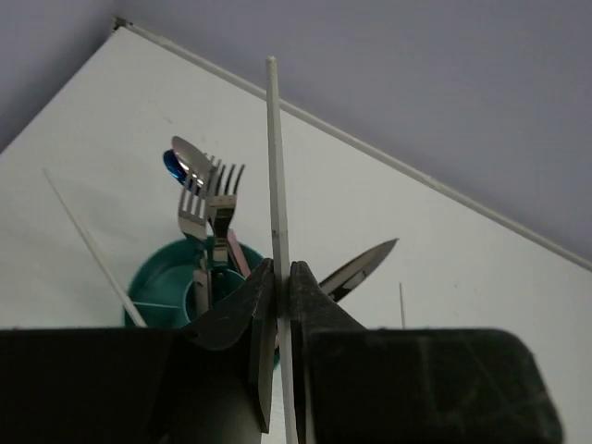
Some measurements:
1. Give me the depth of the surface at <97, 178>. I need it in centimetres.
Around 42.0 centimetres.
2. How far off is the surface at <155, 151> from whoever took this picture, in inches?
Around 18.5 inches.
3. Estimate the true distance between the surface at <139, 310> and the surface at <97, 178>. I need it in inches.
Around 7.8 inches.
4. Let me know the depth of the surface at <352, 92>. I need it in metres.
Around 0.615 metres.
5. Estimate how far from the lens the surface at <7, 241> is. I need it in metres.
Around 0.351 metres.
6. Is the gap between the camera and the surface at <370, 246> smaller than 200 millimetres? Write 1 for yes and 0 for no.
0
